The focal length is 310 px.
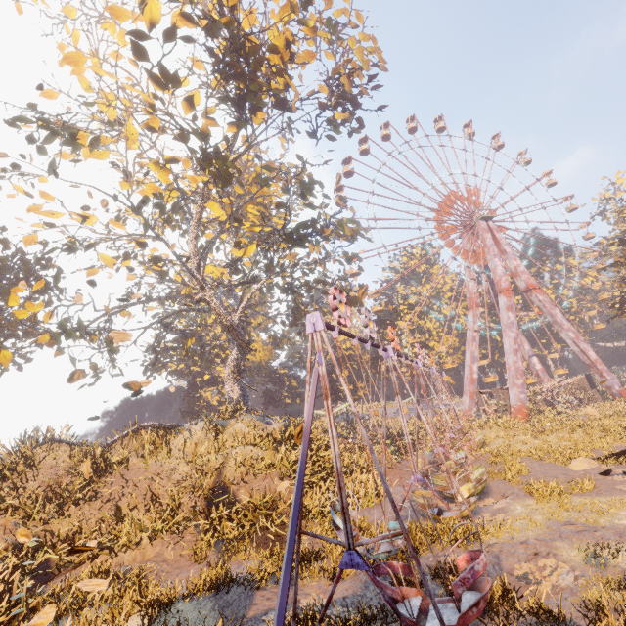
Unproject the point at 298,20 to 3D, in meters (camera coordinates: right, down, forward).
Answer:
(-0.66, -13.59, 14.52)

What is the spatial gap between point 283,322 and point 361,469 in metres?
20.9

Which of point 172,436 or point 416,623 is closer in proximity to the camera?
point 416,623

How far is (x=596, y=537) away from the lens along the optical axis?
8312 millimetres

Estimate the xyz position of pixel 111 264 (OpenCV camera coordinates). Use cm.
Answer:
(-1151, -277, 1792)

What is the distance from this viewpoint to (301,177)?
20.7 meters

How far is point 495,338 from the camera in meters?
67.1

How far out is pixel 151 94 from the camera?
1409 centimetres

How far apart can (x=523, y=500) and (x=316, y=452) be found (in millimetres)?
9026

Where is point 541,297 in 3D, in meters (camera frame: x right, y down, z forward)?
(29.14, -1.93, 39.94)

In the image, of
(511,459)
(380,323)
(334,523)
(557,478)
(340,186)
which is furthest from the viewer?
(380,323)

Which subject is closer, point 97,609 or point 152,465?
point 97,609

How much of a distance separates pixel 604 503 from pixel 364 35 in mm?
20596

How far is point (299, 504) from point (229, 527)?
387 inches

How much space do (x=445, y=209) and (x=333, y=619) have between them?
48454mm

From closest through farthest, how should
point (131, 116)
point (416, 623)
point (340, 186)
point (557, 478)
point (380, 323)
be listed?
point (416, 623), point (557, 478), point (131, 116), point (340, 186), point (380, 323)

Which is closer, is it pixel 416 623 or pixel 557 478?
pixel 416 623

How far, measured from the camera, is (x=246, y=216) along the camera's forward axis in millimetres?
23625

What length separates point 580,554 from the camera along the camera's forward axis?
7.85 metres

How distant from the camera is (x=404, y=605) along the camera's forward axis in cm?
604

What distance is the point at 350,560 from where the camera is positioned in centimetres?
545

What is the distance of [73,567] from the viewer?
1119 cm

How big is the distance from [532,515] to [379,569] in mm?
7319
